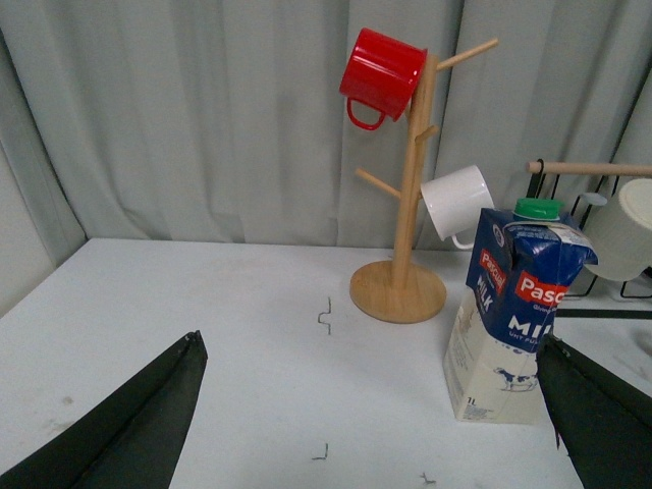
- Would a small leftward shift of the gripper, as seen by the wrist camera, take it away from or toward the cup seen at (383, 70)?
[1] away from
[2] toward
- [1]
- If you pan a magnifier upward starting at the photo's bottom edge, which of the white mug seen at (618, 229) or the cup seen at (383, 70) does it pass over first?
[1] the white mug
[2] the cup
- [1]
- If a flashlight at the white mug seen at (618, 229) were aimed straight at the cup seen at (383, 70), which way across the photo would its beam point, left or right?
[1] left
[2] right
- [1]
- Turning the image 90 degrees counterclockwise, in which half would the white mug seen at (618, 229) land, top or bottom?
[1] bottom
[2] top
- [2]
